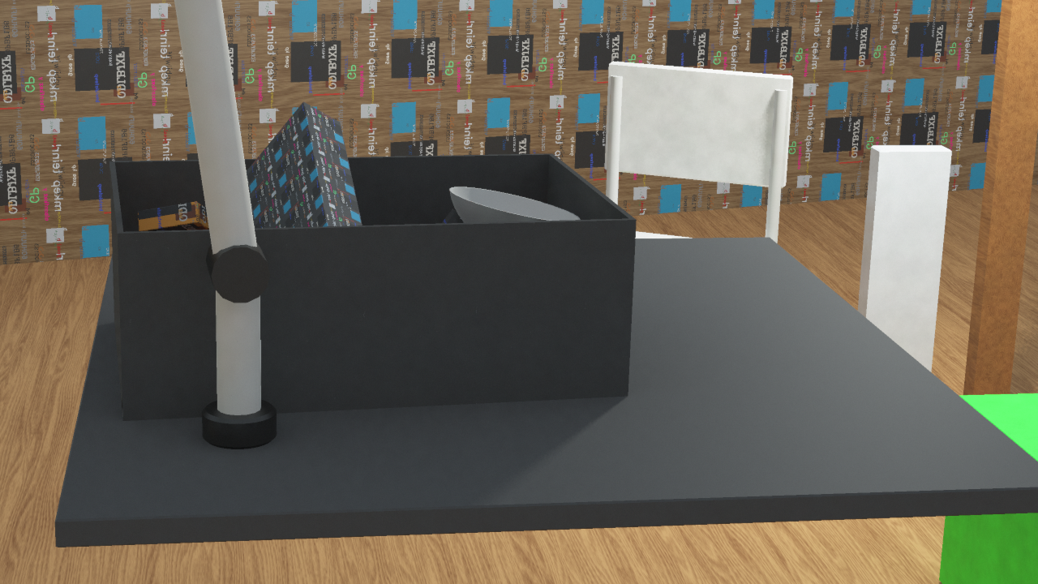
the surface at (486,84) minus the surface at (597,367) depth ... 389cm
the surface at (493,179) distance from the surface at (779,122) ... 166cm
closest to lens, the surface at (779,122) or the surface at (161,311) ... The surface at (161,311)
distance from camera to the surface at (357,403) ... 216cm
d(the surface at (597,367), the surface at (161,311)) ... 52cm
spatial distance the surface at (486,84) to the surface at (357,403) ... 403cm
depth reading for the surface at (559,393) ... 221cm
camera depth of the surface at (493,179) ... 253cm
